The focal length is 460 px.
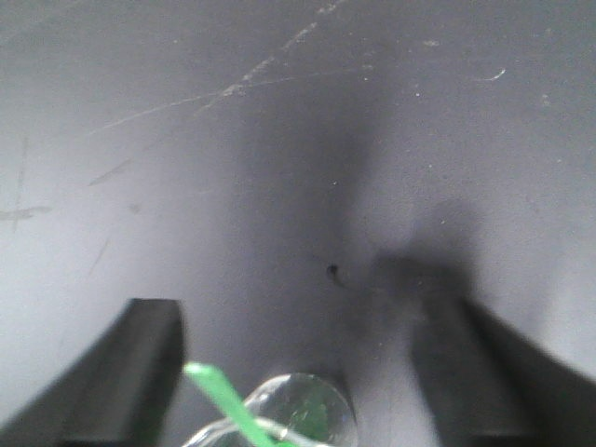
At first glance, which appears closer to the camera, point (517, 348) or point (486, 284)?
point (517, 348)

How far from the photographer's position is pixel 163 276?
18.9cm

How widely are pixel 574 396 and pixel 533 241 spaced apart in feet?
0.492

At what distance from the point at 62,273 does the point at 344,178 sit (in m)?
0.132

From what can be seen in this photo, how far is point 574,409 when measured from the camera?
2.71 inches

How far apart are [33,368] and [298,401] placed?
116 millimetres

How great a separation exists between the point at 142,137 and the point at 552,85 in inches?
6.88

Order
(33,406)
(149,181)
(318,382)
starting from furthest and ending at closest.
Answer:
(318,382) > (149,181) > (33,406)

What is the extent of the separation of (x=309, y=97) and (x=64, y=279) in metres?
0.133

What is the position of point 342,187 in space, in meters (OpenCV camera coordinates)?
(0.021, -0.010, 0.218)

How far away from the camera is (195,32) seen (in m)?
0.196

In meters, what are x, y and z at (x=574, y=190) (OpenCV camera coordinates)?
(0.110, -0.007, 0.185)

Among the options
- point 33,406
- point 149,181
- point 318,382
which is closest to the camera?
point 33,406

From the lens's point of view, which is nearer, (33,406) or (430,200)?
(33,406)

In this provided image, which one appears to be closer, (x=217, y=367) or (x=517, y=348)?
(x=517, y=348)

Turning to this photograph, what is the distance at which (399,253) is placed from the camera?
0.213 meters

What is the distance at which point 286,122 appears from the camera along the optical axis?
20.7 cm

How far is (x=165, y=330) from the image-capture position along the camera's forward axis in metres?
0.096

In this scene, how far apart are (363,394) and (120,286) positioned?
4.75 inches

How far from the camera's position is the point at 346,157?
8.47 inches

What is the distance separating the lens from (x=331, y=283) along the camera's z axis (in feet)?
0.717

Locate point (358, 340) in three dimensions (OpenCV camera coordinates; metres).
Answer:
(0.029, 0.063, 0.220)

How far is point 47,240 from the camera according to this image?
204mm
